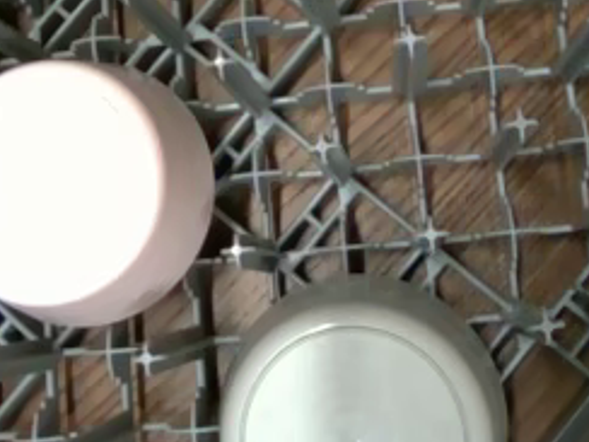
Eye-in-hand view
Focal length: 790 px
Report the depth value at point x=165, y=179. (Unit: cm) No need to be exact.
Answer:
In this image, the depth of point x=165, y=179 is roughly 31 cm.
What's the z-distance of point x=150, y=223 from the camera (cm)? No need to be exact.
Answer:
The z-distance from the camera to point x=150, y=223 is 30 cm.
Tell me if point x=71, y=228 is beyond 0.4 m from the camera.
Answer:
nope
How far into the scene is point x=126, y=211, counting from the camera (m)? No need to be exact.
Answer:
The camera is separated from point x=126, y=211 by 0.31 m.
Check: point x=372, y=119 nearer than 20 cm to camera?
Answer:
nope
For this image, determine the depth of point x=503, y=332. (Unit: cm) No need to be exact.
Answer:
Measured from the camera, point x=503, y=332 is 36 cm away.
